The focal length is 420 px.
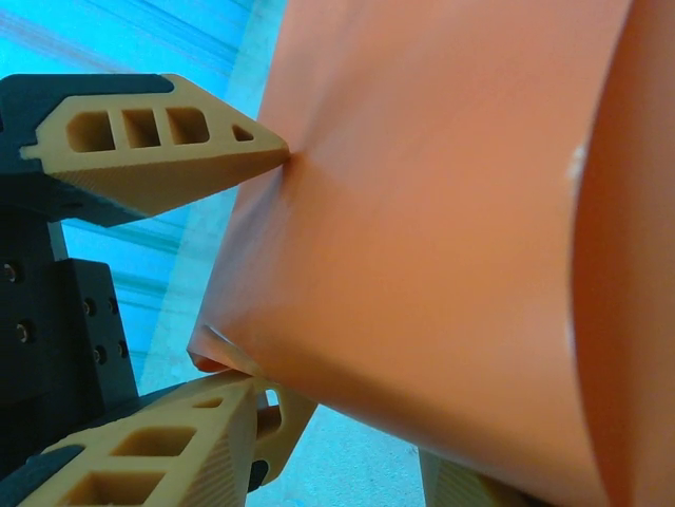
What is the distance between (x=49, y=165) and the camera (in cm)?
9.9

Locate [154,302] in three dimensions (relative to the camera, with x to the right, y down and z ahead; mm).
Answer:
(-284, 81, 651)

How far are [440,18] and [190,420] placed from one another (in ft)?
0.277

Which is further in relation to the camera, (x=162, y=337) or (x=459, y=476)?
(x=162, y=337)

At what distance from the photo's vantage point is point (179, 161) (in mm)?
112

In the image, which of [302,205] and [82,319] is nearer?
[302,205]

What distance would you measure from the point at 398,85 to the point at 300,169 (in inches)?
1.68

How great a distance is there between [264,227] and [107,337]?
6.7cm

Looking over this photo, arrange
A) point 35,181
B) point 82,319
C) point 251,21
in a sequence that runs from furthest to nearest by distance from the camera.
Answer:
1. point 251,21
2. point 82,319
3. point 35,181

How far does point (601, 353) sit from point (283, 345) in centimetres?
6.0

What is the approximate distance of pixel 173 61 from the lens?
64.2 centimetres

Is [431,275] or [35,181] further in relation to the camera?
[35,181]

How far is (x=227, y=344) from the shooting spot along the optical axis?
0.114 metres

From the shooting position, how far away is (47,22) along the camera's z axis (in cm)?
56.2

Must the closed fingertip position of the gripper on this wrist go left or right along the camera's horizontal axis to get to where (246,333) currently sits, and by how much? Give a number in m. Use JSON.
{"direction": "left", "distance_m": 0.023}

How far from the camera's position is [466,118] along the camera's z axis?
5.8 centimetres

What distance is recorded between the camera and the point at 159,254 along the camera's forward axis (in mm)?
652

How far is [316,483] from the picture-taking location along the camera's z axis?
187 millimetres

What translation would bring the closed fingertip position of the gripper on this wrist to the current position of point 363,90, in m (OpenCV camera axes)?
(0.006, -0.071, 0.002)

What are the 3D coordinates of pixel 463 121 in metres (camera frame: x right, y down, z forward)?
(0.018, -0.018, 0.058)

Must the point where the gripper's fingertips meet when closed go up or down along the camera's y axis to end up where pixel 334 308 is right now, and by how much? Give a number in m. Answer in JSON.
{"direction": "up", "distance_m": 0.023}

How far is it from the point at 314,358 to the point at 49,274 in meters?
0.094

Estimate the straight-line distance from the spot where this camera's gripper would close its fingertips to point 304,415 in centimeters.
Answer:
1.9

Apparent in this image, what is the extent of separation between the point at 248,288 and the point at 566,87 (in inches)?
3.51

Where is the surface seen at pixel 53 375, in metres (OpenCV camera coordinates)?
(-0.077, 0.034, 0.112)

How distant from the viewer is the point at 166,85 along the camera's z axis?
11.3 centimetres

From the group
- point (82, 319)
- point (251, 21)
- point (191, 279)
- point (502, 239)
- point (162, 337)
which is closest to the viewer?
point (502, 239)
